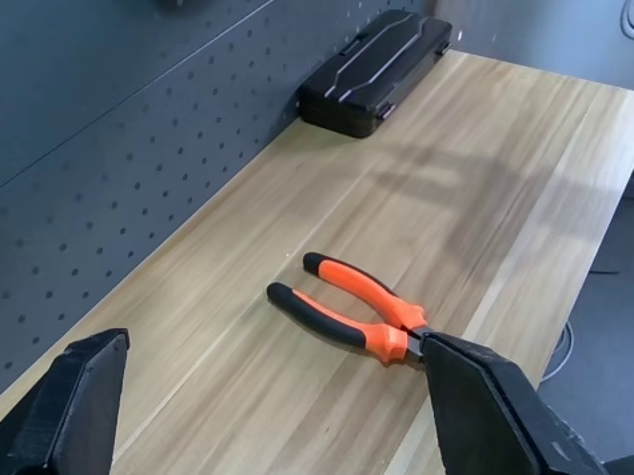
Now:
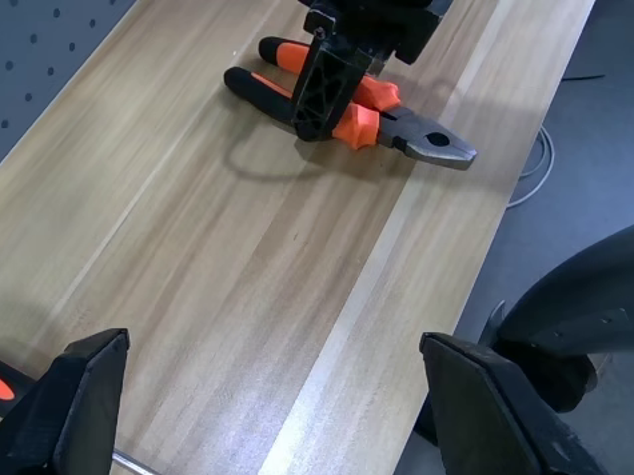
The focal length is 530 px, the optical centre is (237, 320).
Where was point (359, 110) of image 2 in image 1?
[390, 330]
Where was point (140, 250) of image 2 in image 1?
[186, 423]
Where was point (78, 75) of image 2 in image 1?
[152, 257]
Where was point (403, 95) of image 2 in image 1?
[431, 311]
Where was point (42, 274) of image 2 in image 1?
hidden
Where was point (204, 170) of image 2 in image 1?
[251, 356]
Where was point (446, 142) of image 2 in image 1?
hidden
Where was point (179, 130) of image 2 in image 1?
[233, 317]
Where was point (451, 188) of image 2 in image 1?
hidden
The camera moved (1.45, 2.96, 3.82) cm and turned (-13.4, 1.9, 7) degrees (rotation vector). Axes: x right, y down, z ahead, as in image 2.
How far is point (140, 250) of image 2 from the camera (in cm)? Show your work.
In image 1: (186, 423)
Lens distortion: small
Without the rotation = (186, 423) rotated by (13.4, -1.9, -7) degrees = (175, 305)
Parallax in y = 305 - 250 = 55 px
Pixels from centre = 305 - 320 = -15 px
Depth = (focal length · move down - pixels from centre · move ahead) / parallax = (530 · 2.96 - (-15) · 3.82) / 55 = (1568.8 - (-57.3)) / 55 = 1626.1 / 55 = 29.6 cm
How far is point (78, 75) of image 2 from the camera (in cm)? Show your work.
In image 1: (152, 257)
Lens distortion: small
Without the rotation = (152, 257) rotated by (13.4, -1.9, -7) degrees = (113, 138)
Parallax in y = 138 - 75 = 63 px
Pixels from centre = 138 - 320 = -182 px
Depth = (focal length · move down - pixels from centre · move ahead) / parallax = (530 · 2.96 - (-182) · 3.82) / 63 = (1568.8 - (-695.24)) / 63 = 2264.04 / 63 = 35.9 cm
